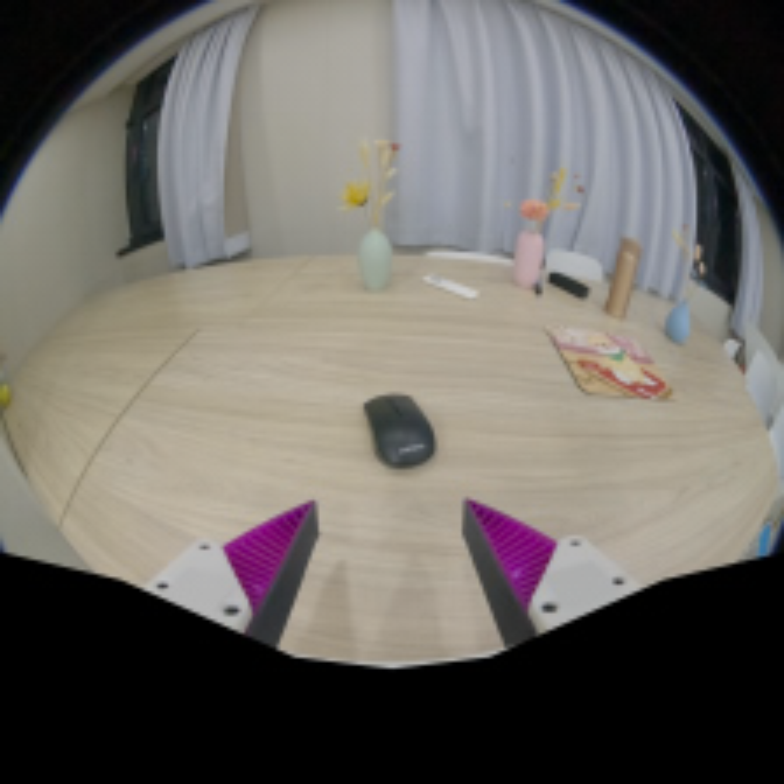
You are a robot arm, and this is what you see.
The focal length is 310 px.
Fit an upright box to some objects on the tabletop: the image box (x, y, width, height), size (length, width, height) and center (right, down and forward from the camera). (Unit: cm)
- black computer mouse: [364, 396, 70, 73], [8.7, 5.6, 3.3], [0.5, 4.0, 31.1] cm

